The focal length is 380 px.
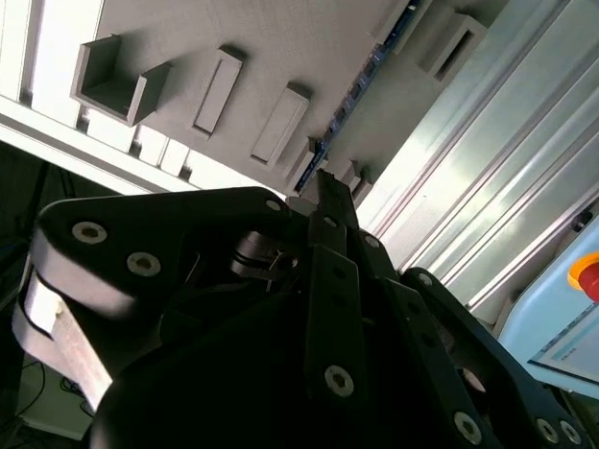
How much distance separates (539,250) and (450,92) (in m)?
0.159

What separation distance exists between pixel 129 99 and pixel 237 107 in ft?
0.225

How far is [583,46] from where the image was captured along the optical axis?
9.14 inches

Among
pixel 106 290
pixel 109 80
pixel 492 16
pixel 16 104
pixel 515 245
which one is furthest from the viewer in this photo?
pixel 515 245

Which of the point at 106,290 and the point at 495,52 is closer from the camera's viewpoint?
the point at 106,290

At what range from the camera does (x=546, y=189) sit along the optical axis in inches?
11.15

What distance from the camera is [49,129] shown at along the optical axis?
0.277 metres

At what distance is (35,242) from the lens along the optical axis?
0.235 feet

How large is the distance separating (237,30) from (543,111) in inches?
8.20

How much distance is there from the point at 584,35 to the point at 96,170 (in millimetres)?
342

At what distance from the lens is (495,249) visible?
314 millimetres

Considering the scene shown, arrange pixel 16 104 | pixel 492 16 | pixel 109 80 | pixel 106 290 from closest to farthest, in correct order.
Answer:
pixel 106 290
pixel 492 16
pixel 109 80
pixel 16 104

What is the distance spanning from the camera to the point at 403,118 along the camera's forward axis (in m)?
0.254

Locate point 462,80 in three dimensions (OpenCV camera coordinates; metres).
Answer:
(0.106, -0.094, 0.245)

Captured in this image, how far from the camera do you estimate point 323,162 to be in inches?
9.94

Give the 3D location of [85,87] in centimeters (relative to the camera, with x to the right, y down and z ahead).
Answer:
(-12.5, -8.0, 22.0)

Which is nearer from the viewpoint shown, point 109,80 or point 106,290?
point 106,290

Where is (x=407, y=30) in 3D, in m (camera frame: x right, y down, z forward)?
(0.058, -0.104, 0.202)

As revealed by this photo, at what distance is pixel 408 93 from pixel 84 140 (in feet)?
0.767

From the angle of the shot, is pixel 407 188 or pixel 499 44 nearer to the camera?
pixel 499 44

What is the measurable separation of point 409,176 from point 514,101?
0.272 feet

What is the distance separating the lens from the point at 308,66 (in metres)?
0.238

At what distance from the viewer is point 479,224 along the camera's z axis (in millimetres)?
302
